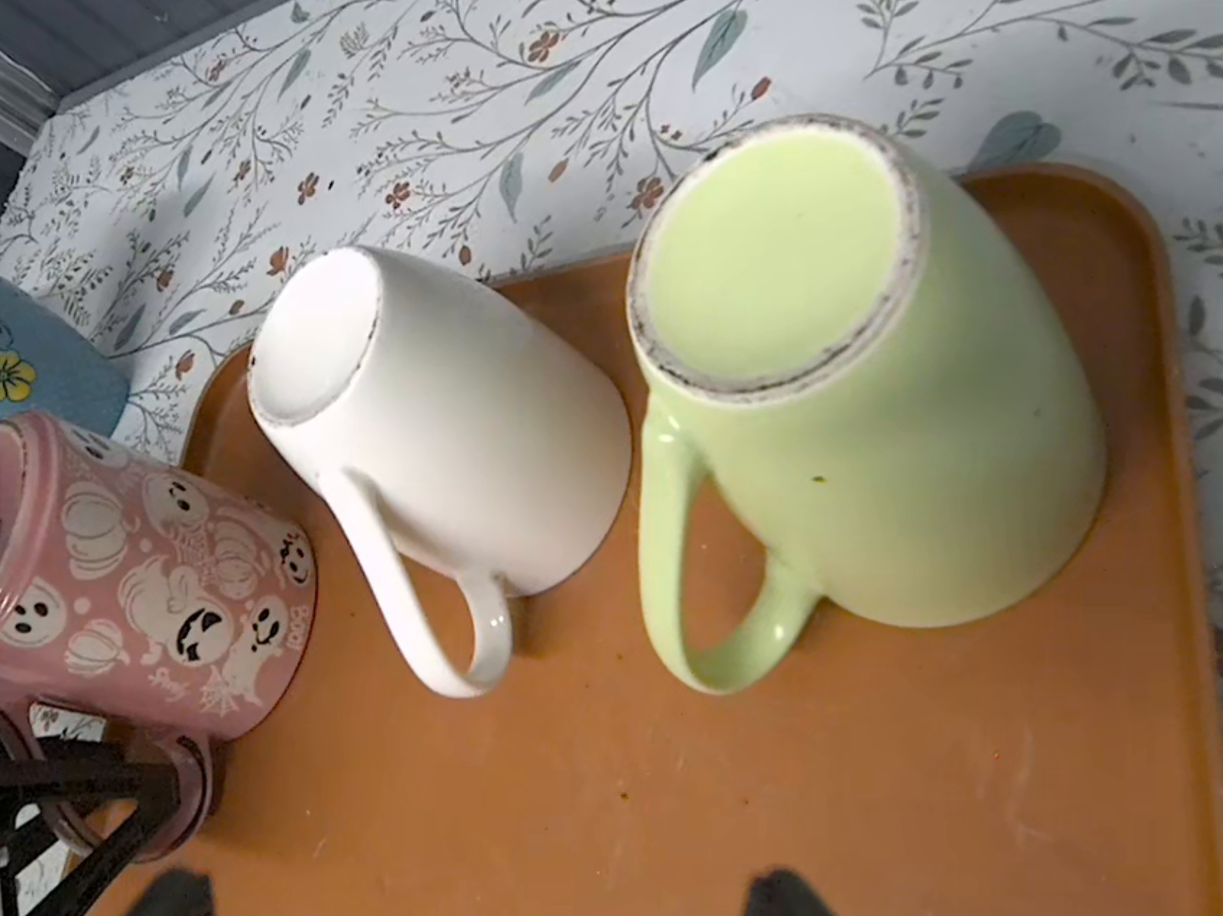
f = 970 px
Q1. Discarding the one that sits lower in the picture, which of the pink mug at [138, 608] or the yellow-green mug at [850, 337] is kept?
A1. the yellow-green mug

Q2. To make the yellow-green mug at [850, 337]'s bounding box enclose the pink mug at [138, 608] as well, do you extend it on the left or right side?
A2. left

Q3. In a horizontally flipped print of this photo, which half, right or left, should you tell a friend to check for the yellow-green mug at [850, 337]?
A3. left

